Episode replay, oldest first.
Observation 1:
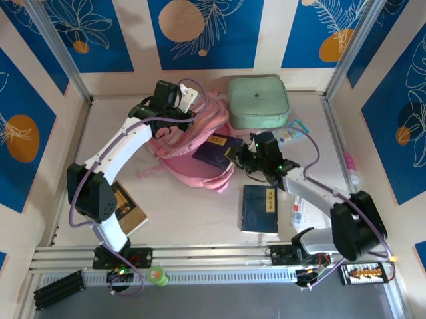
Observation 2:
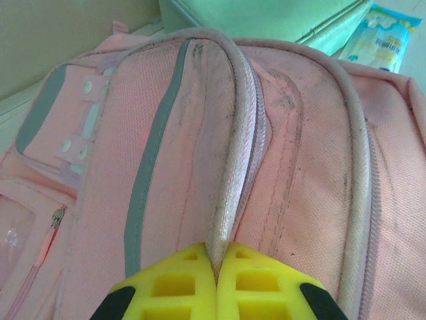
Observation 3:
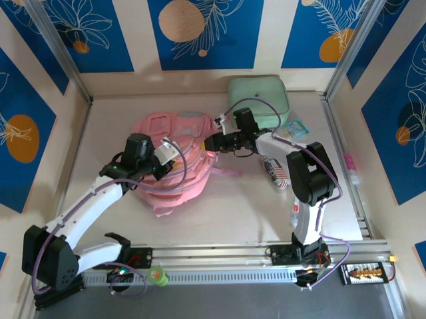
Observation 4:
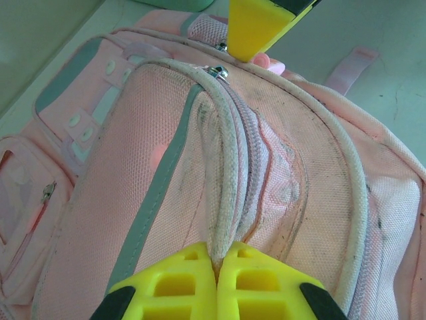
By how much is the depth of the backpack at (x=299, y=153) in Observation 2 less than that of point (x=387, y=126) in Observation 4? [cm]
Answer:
15.5
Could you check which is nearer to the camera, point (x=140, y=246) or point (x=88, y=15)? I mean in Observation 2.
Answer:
point (x=140, y=246)
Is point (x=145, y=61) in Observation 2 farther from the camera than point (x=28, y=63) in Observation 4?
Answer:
No.
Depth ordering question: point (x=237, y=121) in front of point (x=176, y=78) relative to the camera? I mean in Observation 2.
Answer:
Yes.
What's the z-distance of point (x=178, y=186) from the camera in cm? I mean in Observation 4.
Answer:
11.2
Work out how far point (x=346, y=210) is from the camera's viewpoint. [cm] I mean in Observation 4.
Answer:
11.0
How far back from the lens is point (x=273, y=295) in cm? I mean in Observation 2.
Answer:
5.9
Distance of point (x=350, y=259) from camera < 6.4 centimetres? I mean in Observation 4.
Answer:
No.
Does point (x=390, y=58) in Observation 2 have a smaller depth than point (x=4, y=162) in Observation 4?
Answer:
No.
